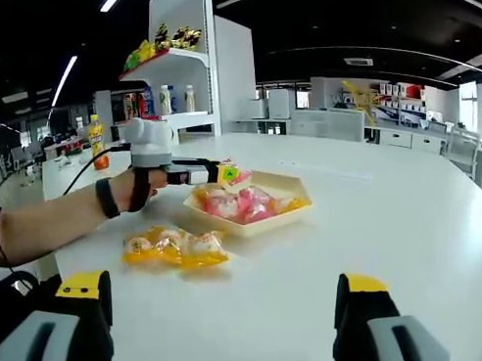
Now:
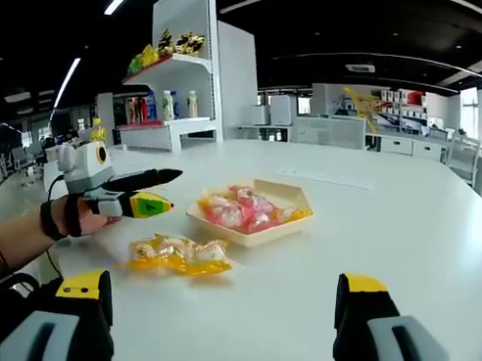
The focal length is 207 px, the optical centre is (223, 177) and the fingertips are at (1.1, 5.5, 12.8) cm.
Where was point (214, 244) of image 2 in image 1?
[210, 235]
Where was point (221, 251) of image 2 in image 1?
[217, 243]
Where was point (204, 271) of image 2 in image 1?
[200, 263]
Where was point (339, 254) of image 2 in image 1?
[338, 245]
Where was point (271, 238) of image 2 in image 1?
[269, 228]
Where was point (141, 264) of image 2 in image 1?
[136, 257]
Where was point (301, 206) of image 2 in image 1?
[299, 196]
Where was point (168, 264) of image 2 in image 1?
[164, 256]
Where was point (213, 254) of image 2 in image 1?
[209, 246]
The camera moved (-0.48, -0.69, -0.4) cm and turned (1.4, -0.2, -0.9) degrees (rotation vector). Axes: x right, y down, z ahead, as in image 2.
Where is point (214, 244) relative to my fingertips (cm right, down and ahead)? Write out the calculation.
Same point in image 1: (210, 235)
Lens distortion: small
With the camera's turn undone = (210, 235) rotated by (-1.4, 0.2, 0.9) degrees = (210, 240)
Disparity in x = 210 - 214 = -4 px, too small to triangulate
Estimated depth ≈ 24.4 cm
Right of the camera ≈ -1.1 cm
Down from the camera ≈ 8.3 cm
From the fingertips = (right, down, depth) - fingertips = (-1.1, 8.3, 24.4) - (1.1, 5.5, 12.8) = (-2.2, 2.8, 11.6) cm
Between the fingers? no
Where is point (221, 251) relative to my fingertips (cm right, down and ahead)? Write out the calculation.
Same point in image 1: (217, 243)
Lens distortion: small
With the camera's turn undone = (217, 243) rotated by (-1.4, 0.2, 0.9) degrees = (217, 249)
Disparity in x = 217 - 221 = -4 px, too small to triangulate
Estimated depth ≈ 23.7 cm
Right of the camera ≈ -0.2 cm
Down from the camera ≈ 9.0 cm
From the fingertips = (right, down, depth) - fingertips = (-0.2, 9.0, 23.7) - (1.1, 5.5, 12.8) = (-1.3, 3.5, 10.9) cm
Between the fingers? no
